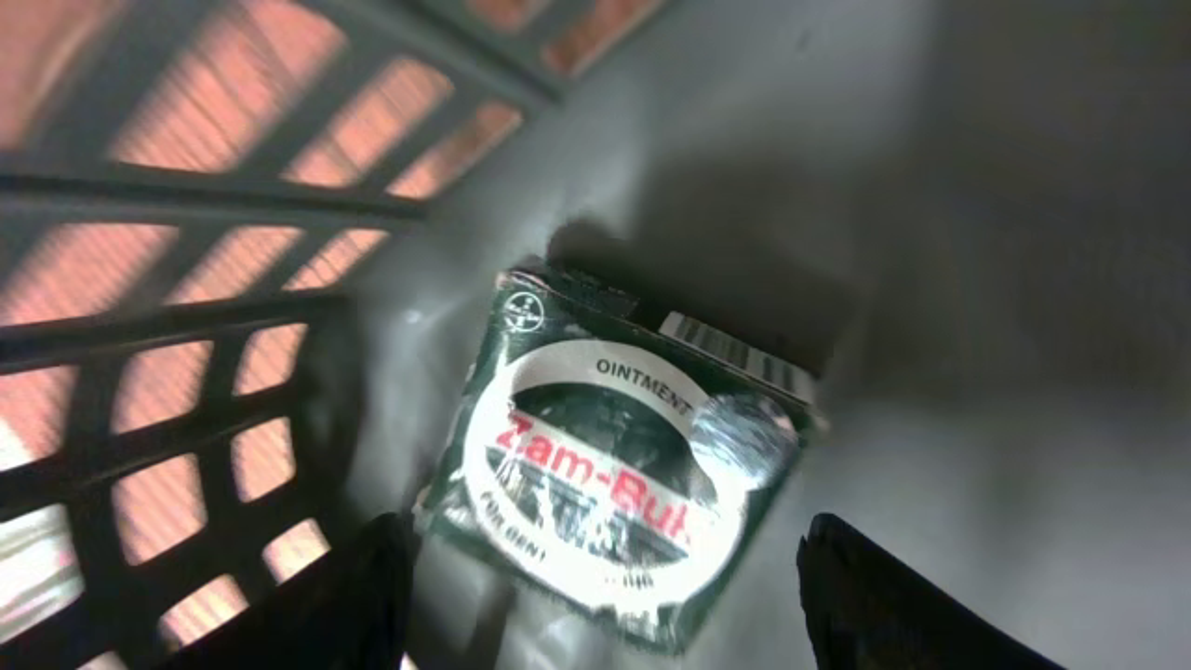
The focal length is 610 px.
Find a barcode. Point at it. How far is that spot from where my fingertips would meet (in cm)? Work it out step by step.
Where the fingertips would meet: at (594, 550), depth ~ 9.5 cm
Barcode: at (763, 365), depth ~ 11.7 cm
Forward = object depth - fingertip depth = 11.7 - 9.5 = 2.2 cm
Right of the fingertips ~ 3.2 cm
Down from the fingertips ~ -2.8 cm
Distance = sqrt(forward**2 + right**2 + down**2) = sqrt(2.2**2 + 3.2**2 + (-2.8)**2) = 4.8 cm
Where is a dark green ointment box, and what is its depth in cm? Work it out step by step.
Position in the image: (635, 425)
Edges: (467, 384), (759, 525)
Apparent size = sqrt((759 - 467)**2 + (525 - 384)**2) = 324 px
True size ~ 6.2 cm
Distance from the camera = focal length * true size / apparent size = 610 * 6.2 / 324 = 11.7 cm
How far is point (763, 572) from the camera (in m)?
0.138
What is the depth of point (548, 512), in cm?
12.1
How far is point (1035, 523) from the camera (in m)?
0.120
